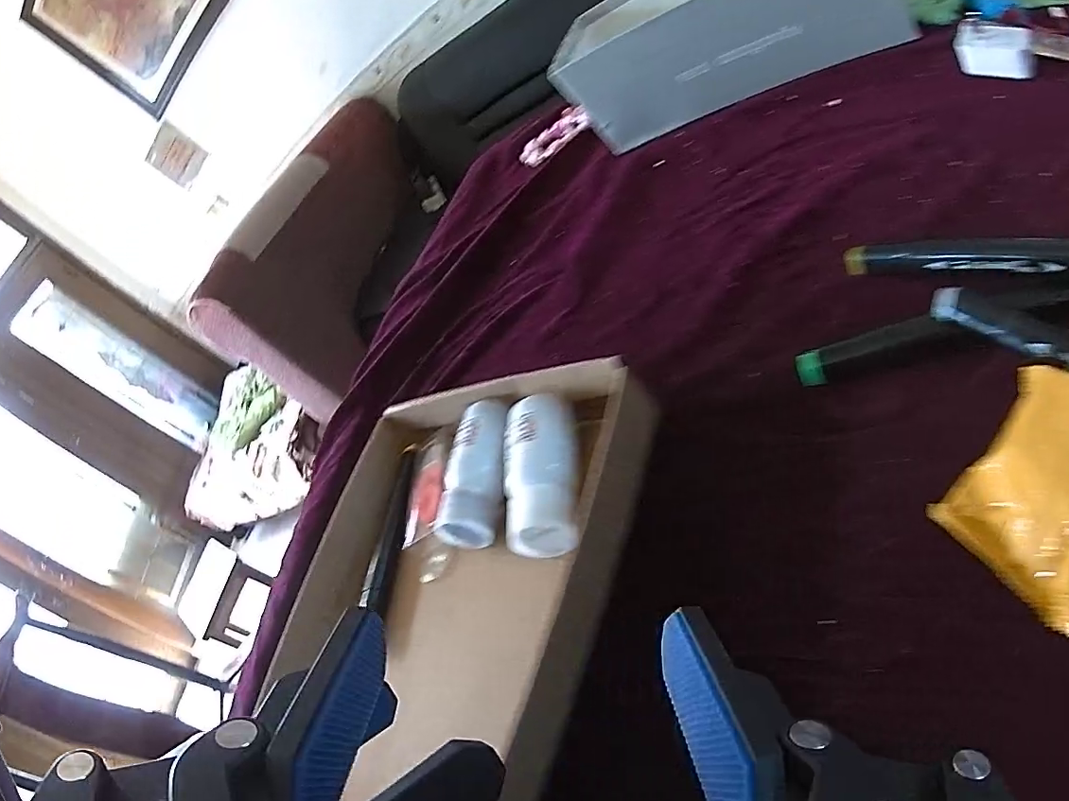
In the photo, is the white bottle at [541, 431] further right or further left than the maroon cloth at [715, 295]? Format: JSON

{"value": "left"}

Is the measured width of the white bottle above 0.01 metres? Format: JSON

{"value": true}

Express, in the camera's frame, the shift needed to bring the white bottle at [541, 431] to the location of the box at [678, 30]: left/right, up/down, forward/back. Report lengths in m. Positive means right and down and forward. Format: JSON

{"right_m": 0.103, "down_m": -0.296, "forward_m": 0.046}

